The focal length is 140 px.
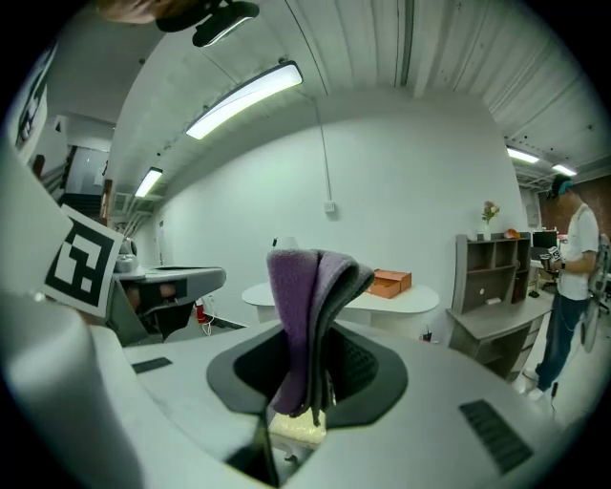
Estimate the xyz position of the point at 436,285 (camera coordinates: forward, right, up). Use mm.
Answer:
(875, 1008, -285)

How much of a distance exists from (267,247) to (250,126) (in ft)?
4.994

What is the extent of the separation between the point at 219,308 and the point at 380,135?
2.708m

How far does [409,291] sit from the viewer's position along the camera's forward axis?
661 mm

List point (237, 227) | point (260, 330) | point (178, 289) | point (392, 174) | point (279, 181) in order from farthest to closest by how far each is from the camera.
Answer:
point (237, 227), point (279, 181), point (392, 174), point (178, 289), point (260, 330)

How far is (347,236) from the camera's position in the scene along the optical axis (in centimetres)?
111.0

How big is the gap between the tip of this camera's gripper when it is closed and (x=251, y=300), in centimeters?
80.7

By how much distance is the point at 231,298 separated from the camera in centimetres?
165.0

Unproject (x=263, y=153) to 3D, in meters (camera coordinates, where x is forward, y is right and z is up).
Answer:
(1.344, -0.461, 1.012)

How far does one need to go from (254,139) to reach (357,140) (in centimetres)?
114.3

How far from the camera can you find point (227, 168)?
5.072 ft

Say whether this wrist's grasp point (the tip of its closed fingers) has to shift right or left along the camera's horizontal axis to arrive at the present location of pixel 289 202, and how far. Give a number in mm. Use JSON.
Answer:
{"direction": "left", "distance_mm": 143}

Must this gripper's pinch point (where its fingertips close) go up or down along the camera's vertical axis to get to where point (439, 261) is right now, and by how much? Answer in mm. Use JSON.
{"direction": "down", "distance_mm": 45}

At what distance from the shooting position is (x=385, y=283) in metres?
0.759

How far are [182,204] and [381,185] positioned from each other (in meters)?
2.931

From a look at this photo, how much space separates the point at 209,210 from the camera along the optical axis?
5.591 ft

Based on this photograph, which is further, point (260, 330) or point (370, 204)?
point (370, 204)

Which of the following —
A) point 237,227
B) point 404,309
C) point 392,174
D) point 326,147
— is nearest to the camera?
point 404,309

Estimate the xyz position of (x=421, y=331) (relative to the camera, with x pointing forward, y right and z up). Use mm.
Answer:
(911, 957, -696)

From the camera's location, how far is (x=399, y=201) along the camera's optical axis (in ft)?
3.109

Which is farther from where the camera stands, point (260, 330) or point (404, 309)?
point (404, 309)

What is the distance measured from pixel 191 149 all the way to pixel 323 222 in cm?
233.3

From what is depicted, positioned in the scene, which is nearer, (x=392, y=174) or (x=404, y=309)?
(x=404, y=309)

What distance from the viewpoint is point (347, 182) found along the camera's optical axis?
1077 mm

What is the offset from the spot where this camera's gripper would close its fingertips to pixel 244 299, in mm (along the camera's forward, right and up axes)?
(715, -370, -261)

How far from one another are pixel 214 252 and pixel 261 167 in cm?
121.1

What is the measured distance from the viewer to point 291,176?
4.085 feet
